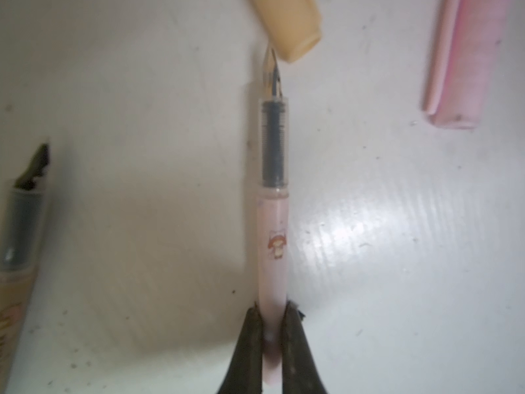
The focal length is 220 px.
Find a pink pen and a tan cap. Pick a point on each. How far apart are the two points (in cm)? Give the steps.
Pink pen: at (274, 114), depth ~ 7.4 cm
Tan cap: at (291, 17), depth ~ 6.5 cm
Gap in the image plane ~ 2.4 cm
Depth gap = 7.4 - 6.5 = 0.9 cm
Total distance = sqrt(gap in the image plane**2 + depth gap**2) = sqrt(2.4**2 + 0.9**2) = 2.6 cm
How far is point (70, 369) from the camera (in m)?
0.09
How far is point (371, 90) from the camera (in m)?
0.08
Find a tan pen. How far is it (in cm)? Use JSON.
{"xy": [17, 281], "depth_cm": 7.2}
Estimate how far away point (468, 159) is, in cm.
9.0
